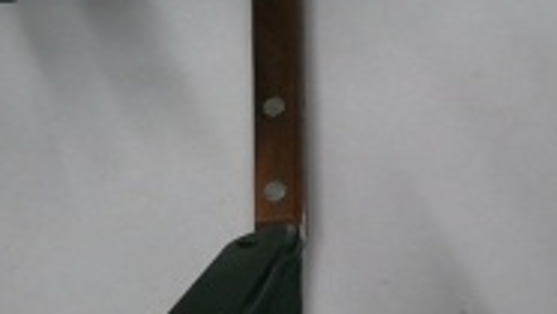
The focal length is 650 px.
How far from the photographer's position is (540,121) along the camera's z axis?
6.90 inches

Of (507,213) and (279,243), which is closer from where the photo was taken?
(279,243)

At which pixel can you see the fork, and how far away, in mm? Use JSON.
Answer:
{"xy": [279, 118], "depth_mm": 188}

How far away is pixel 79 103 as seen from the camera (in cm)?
22.4

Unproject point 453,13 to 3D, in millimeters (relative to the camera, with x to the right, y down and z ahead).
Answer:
(55, -45, 201)

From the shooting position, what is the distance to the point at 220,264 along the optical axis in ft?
0.29

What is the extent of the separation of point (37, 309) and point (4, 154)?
5.5 centimetres

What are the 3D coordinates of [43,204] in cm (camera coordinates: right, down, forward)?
(-6.7, 1.5, 20.9)

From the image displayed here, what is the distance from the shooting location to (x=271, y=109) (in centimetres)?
19.1

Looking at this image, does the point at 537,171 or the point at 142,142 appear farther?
the point at 142,142

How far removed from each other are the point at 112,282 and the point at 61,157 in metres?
0.05

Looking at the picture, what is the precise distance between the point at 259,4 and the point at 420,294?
0.341ft

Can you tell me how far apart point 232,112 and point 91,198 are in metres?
0.05

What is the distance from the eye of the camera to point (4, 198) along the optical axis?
21.4 centimetres

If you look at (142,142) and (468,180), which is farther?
(142,142)

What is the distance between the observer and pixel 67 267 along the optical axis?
196 millimetres

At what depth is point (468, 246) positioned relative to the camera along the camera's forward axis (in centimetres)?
16.4

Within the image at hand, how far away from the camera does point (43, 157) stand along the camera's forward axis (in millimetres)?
218
